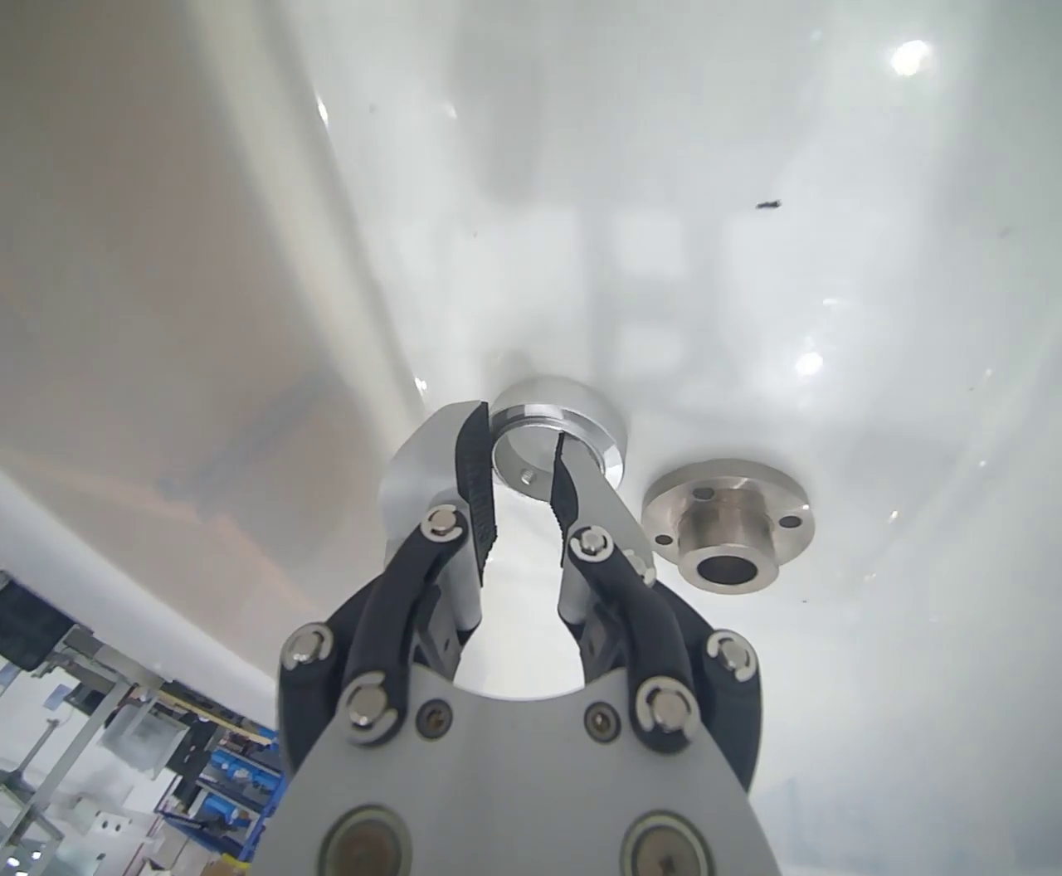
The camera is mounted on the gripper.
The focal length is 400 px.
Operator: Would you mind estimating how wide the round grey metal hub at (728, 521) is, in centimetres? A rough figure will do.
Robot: Roughly 4 centimetres
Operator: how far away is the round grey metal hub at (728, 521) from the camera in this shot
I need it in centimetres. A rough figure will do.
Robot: Roughly 12 centimetres
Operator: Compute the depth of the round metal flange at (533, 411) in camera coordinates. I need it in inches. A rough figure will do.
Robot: Roughly 5 inches
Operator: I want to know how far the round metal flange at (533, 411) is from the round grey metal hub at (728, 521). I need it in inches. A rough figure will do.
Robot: Roughly 3 inches
